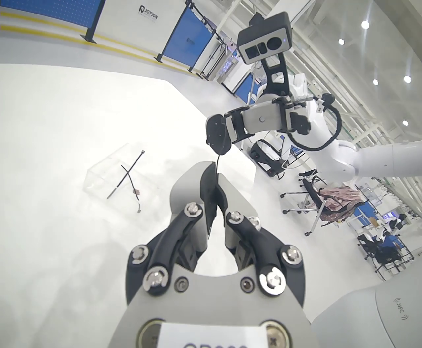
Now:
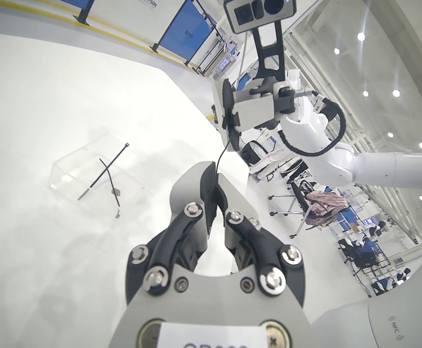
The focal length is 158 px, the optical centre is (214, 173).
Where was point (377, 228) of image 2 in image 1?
[397, 221]
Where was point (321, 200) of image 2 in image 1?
[335, 195]
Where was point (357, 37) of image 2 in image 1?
[361, 26]
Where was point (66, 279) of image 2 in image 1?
[102, 261]
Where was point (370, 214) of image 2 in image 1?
[390, 207]
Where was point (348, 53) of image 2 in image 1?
[353, 43]
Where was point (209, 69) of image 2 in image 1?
[212, 73]
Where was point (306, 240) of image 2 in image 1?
[322, 237]
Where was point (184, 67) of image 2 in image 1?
[187, 73]
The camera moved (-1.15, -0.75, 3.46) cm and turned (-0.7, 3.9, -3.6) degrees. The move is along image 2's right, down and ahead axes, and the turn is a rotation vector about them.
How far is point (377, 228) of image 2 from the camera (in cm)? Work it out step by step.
Same point in image 1: (397, 221)
Lens distortion: too large to triangulate
Depth by eye ≈ 375.1 cm
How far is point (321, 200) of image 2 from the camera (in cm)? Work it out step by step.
Same point in image 1: (335, 195)
Lens distortion: small
With the camera's turn undone = (335, 195) rotated by (0.7, -3.9, 3.6) degrees = (317, 199)
Disparity in x = 317 - 321 = -4 px, too small to triangulate
Depth by eye ≈ 200.2 cm
